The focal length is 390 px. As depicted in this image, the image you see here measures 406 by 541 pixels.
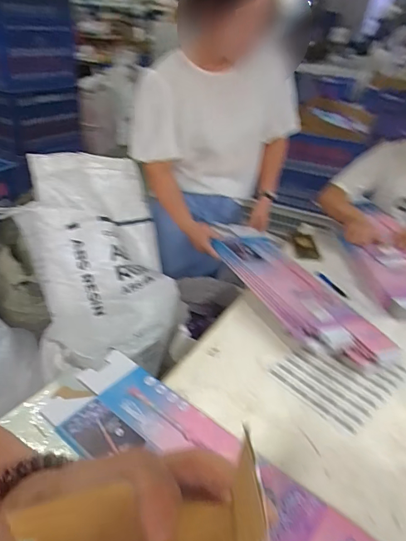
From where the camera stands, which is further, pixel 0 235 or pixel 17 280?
pixel 0 235

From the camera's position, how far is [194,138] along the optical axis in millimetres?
1227

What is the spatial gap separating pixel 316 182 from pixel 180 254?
1.410 meters

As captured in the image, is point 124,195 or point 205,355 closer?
point 205,355

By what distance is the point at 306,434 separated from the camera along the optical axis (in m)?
0.712

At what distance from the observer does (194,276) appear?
1452 millimetres

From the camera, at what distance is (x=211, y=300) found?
1.411 m

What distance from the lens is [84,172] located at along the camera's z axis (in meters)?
1.028

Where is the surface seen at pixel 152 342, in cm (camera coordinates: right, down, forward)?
(-14.3, 20.5, 108.3)

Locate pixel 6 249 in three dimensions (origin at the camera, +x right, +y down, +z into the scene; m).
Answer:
(-0.682, -0.073, 1.308)

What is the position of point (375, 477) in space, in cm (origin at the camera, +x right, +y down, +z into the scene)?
(28.6, 34.7, 65.8)

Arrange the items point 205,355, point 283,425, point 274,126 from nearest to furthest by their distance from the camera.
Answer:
point 283,425, point 205,355, point 274,126

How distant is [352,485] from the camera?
0.639 meters

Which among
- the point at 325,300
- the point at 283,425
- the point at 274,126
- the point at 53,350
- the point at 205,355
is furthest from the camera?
the point at 274,126

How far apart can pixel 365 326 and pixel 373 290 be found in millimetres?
201

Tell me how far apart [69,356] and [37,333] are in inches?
11.02

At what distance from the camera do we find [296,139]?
2.471 meters

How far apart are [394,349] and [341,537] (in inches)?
18.75

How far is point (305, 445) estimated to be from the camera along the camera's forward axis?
694 millimetres

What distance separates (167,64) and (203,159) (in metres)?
0.296

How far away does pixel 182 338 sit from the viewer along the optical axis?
108.7cm

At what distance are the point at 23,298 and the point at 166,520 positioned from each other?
1.280 metres

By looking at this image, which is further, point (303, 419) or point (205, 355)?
point (205, 355)
